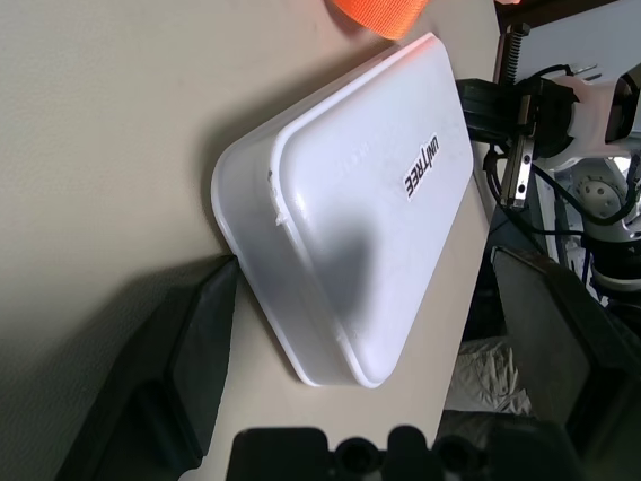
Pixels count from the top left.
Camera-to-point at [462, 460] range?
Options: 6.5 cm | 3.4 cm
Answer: 6.5 cm
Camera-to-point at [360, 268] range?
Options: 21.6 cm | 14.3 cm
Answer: 14.3 cm
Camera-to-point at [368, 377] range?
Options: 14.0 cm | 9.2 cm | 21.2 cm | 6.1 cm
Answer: 14.0 cm
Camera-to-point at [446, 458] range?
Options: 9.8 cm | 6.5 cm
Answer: 6.5 cm
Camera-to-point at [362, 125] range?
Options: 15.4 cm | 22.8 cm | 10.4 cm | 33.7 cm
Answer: 15.4 cm
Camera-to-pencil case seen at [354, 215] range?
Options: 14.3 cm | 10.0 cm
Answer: 14.3 cm
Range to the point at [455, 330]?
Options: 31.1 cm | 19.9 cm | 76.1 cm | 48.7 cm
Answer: 31.1 cm
